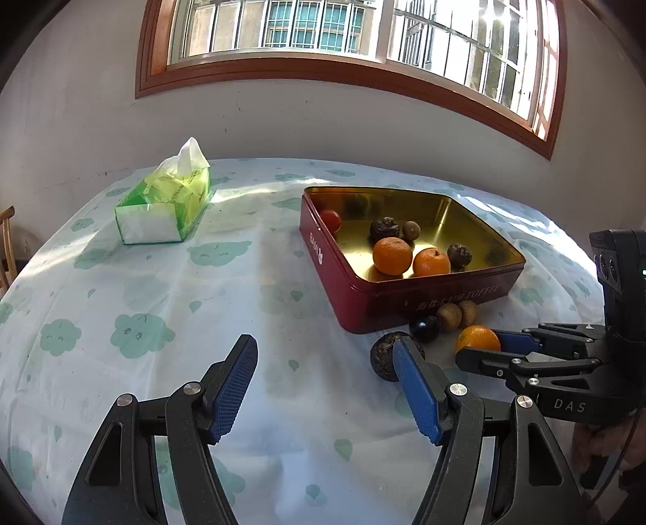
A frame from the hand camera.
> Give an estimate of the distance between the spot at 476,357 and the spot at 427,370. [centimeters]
9.1 cm
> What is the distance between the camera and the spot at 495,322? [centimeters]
20.9 cm
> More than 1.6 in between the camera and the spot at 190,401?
yep
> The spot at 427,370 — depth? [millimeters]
86 mm
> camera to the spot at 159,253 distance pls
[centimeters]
23.3 cm
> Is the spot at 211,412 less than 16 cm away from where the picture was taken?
yep
